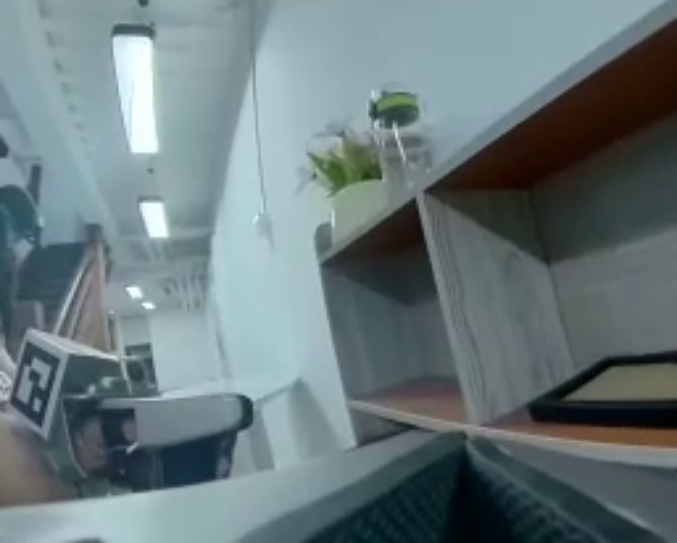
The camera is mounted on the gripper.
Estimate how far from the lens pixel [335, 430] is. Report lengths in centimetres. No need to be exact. Roughly 109cm.
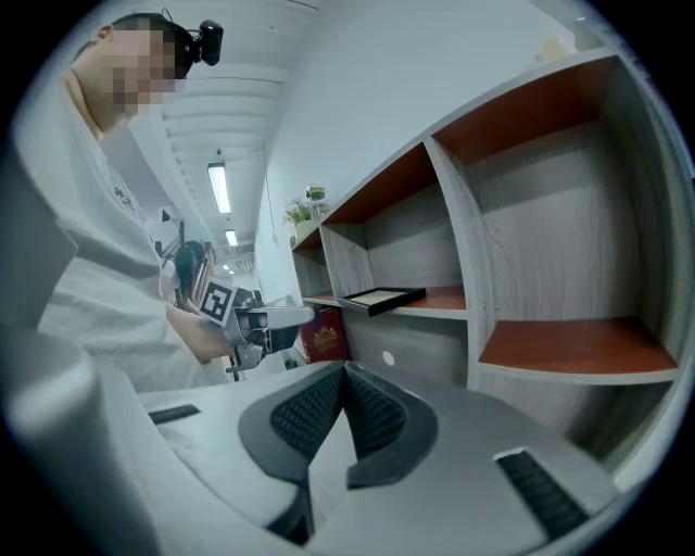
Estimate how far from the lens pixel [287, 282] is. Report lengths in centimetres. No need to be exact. Roughly 137cm.
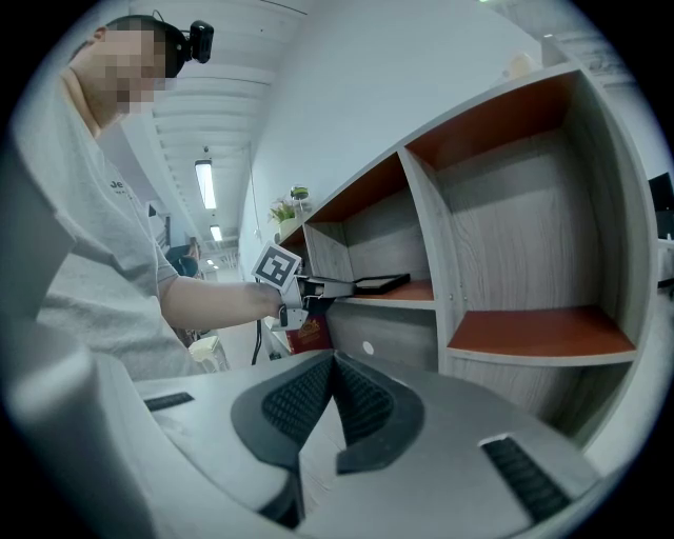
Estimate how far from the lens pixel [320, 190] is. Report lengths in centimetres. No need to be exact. Roughly 55cm.
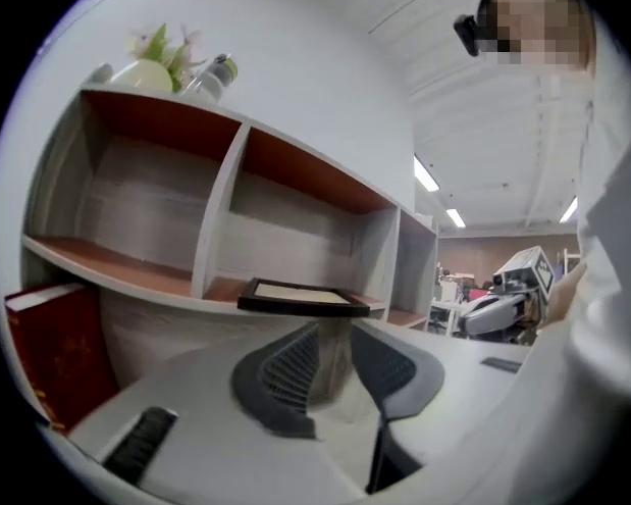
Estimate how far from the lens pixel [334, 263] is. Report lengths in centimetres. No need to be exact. Roughly 37cm.
